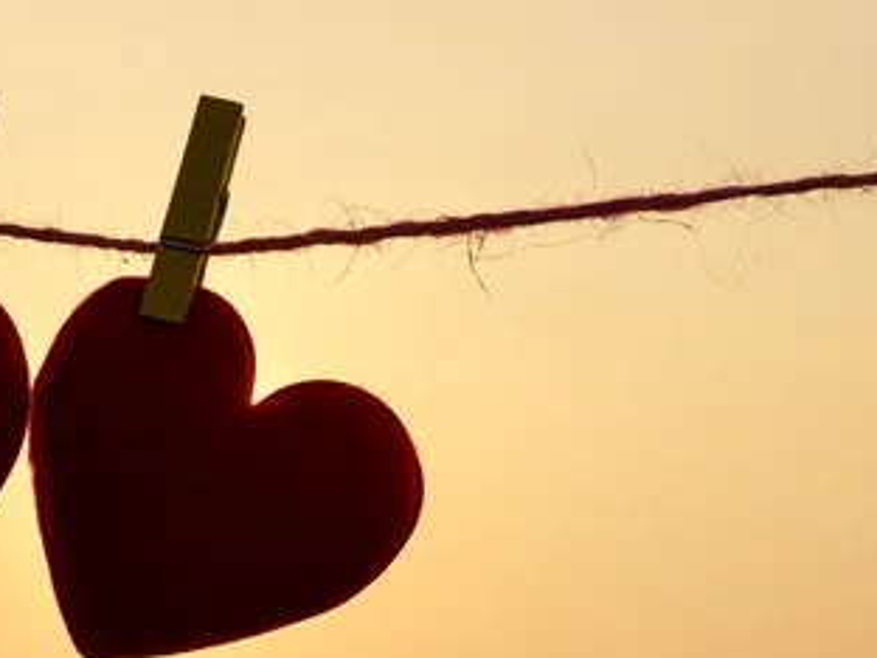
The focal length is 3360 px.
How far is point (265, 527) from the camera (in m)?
0.526
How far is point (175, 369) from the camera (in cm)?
52.1
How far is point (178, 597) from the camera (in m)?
0.528
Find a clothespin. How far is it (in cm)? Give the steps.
Pixel: (195, 209)
Edge pixels: (161, 319), (226, 102)
Size in pixels = √((226 - 161)² + (319 - 102)²) = 227 px
True size ≈ 3.5 cm
Distance from the camera = focal length · true size / size in pixels = 3360 · 3.5 / 227 = 51.8 cm
